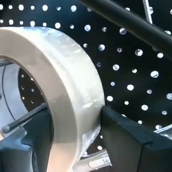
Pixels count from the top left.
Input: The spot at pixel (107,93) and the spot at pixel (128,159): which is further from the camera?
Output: the spot at pixel (107,93)
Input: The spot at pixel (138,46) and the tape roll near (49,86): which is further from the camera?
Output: the spot at pixel (138,46)
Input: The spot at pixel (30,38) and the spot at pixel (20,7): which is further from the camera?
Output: the spot at pixel (20,7)
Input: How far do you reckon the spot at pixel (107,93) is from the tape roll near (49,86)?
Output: 0.107 meters
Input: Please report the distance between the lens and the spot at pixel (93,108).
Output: 0.101 meters
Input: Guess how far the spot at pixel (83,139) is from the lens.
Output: 0.096 meters
